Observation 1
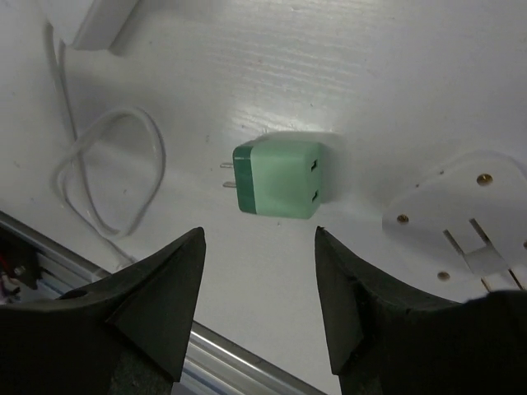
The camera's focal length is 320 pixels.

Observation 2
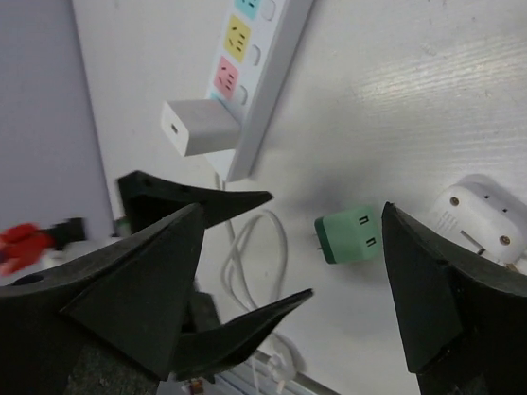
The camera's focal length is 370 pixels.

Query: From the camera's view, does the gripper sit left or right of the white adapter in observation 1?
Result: Right.
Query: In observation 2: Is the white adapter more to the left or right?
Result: Right.
